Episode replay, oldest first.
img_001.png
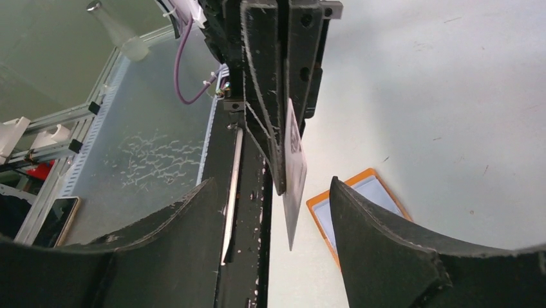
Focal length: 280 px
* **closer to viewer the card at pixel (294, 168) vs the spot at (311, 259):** card at pixel (294, 168)
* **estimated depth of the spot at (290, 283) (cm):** 34.8
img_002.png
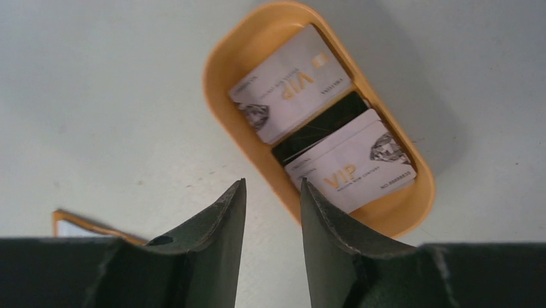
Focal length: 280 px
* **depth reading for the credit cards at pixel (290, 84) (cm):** 21.9
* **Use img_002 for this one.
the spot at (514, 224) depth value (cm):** 22.3
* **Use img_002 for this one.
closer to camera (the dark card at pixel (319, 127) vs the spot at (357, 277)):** spot at (357, 277)
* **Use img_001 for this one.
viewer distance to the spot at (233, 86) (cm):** 23.0
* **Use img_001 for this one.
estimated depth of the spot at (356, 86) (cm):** 46.9
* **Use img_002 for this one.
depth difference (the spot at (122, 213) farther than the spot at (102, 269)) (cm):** 27.9
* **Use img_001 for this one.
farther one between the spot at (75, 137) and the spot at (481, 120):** spot at (75, 137)
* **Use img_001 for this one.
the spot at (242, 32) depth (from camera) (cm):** 16.9
